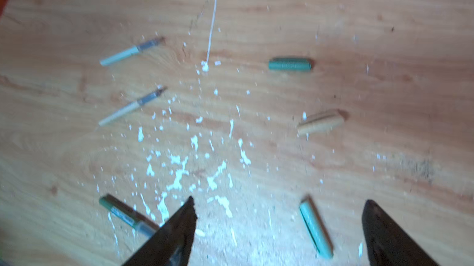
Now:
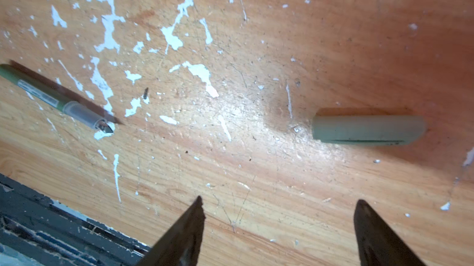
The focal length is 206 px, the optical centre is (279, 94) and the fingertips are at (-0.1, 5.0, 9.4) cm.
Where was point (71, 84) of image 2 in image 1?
[142, 209]
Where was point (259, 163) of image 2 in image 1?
[252, 263]
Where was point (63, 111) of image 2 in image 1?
[135, 228]
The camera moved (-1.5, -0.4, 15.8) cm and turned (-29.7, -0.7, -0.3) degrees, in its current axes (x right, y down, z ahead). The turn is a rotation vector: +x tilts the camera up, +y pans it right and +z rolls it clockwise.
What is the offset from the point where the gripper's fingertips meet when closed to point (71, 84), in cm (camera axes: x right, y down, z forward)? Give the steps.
In image 1: (142, 209)
Lens distortion: small
Without the rotation = (142, 209) rotated by (29.7, 0.7, 0.3) degrees = (162, 91)
Parallax in x = 162 − 71 = 91 px
Pixels from centre = 162 − 279 = -117 px
Depth = (focal length × move right − pixels from centre × move ahead) / parallax = (206 × (-1.5) − (-117) × 15.8) / 91 = (-309 − (-1848.6)) / 91 = 1539.6 / 91 = 16.9 cm
Right of the camera = (x − centre x) × depth / focal length = (71 − 279) × 16.9 / 206 = -17.1 cm
Down from the camera = (y − centre y) × depth / focal length = (84 − 94) × 16.9 / 206 = -0.8 cm
From the fingertips = (right, down, depth) − fingertips = (-17.1, -0.8, 16.9) − (-0.1, 5.0, 9.4) = (-17.0, -5.8, 7.5) cm
Between the fingers? no
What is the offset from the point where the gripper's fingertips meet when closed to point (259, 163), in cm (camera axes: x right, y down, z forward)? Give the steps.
In image 1: (252, 263)
Lens distortion: small, but non-square pixels can throw off triangulation
Depth by eye ≈ 14.7 cm
Right of the camera ≈ -1.5 cm
Down from the camera ≈ 4.6 cm
From the fingertips = (right, down, depth) − fingertips = (-1.5, 4.6, 14.7) − (-0.1, 5.0, 9.4) = (-1.4, -0.4, 5.3) cm
Between the fingers? no
